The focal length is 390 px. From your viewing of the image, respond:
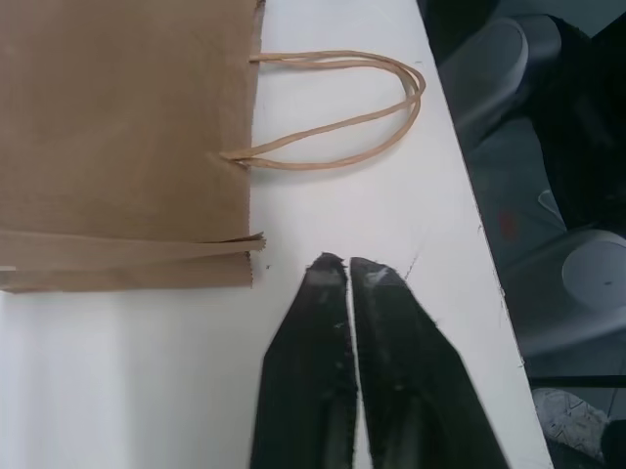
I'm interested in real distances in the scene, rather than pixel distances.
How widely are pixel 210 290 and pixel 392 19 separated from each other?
0.664 feet

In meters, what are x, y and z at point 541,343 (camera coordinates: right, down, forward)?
(0.212, 0.098, 0.357)

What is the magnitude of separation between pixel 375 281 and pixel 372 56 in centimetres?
19.6

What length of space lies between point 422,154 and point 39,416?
0.222 m

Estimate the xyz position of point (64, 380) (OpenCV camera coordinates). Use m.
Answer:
(-0.111, 0.064, 0.172)

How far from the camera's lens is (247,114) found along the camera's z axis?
208 mm

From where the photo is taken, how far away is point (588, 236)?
1.057 ft

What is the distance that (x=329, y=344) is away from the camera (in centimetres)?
6.7

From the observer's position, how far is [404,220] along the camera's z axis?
203 mm

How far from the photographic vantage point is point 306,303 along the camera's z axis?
0.246ft

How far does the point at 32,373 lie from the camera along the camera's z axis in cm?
17.2

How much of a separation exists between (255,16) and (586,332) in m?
0.357

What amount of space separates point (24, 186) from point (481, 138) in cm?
45.9

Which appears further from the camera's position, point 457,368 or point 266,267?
point 266,267

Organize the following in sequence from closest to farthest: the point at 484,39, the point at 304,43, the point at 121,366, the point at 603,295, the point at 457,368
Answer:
1. the point at 457,368
2. the point at 121,366
3. the point at 304,43
4. the point at 603,295
5. the point at 484,39

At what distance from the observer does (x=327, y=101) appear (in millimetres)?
220

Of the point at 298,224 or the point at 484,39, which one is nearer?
the point at 298,224

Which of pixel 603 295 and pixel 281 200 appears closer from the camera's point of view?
pixel 281 200

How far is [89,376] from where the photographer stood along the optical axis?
0.172 m

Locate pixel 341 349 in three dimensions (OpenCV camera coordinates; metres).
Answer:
(0.005, 0.019, 0.066)

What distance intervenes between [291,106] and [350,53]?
0.054 m

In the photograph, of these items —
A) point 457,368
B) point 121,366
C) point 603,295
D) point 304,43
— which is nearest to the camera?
point 457,368

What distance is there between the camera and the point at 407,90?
225 mm
